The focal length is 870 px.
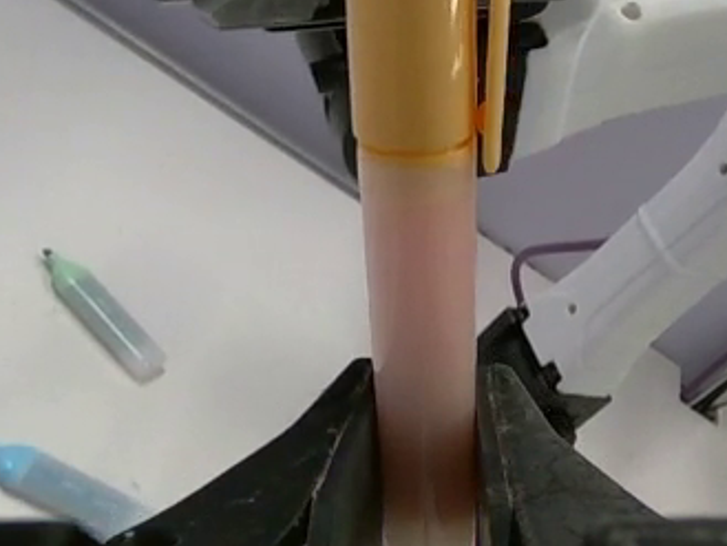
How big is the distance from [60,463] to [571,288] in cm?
29.5

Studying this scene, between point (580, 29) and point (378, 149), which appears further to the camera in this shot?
point (580, 29)

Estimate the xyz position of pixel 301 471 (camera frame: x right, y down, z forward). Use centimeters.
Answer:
(-0.7, 2.2, 9.5)

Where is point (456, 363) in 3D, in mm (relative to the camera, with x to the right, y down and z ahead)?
(12, 12, 113)

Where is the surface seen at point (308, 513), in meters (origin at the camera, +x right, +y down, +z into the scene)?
(-0.005, 0.023, 0.083)

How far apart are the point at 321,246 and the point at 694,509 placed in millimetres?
405

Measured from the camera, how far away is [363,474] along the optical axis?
0.307ft

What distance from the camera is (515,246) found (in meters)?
0.846

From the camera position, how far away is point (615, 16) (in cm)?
29.1

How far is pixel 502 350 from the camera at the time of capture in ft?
1.731

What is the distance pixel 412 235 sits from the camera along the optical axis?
102 mm

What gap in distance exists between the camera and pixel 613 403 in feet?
2.569

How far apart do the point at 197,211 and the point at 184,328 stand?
0.385ft

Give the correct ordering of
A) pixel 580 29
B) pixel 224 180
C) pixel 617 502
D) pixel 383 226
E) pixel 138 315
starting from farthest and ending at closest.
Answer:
pixel 224 180 → pixel 138 315 → pixel 580 29 → pixel 383 226 → pixel 617 502

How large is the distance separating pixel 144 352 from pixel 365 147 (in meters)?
0.477

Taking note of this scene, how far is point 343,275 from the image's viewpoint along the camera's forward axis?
71.2 cm

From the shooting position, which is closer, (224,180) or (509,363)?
(509,363)

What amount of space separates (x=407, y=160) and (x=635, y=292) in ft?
1.282

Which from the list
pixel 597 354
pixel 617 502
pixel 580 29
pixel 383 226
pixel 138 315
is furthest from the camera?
pixel 138 315

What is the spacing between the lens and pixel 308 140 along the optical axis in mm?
833

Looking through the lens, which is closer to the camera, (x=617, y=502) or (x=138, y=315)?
(x=617, y=502)

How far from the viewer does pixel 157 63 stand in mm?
774
